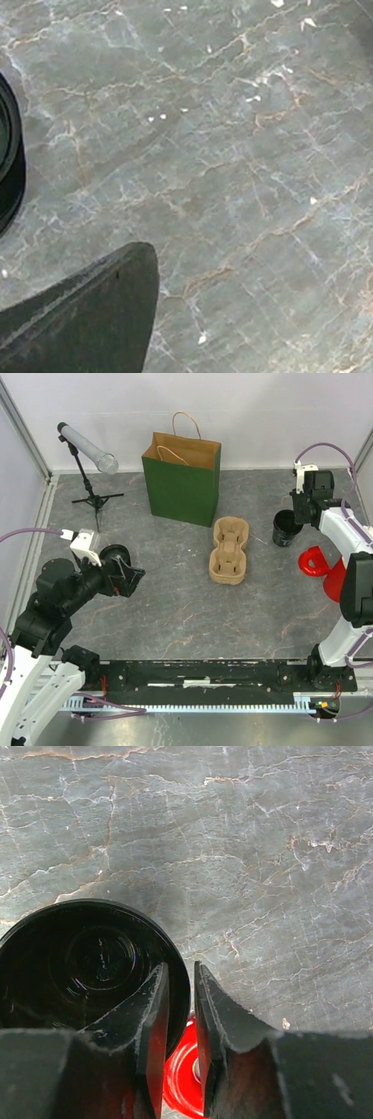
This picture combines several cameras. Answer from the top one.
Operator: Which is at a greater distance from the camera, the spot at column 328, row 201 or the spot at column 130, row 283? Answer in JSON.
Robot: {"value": "spot at column 328, row 201"}
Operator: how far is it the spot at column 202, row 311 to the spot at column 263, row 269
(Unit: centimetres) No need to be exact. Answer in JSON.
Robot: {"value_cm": 4}
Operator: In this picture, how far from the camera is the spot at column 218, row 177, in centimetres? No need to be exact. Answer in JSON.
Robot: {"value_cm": 40}
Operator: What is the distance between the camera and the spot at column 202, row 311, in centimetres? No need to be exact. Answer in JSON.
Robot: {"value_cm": 38}
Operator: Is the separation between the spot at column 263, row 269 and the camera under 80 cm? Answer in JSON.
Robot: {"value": true}
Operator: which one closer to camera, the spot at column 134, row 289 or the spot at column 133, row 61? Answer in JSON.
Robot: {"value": "spot at column 134, row 289"}
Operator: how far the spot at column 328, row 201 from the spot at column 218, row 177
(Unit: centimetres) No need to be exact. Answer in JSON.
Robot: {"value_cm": 7}
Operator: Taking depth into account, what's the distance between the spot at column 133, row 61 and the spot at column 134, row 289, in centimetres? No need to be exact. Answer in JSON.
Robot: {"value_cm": 29}
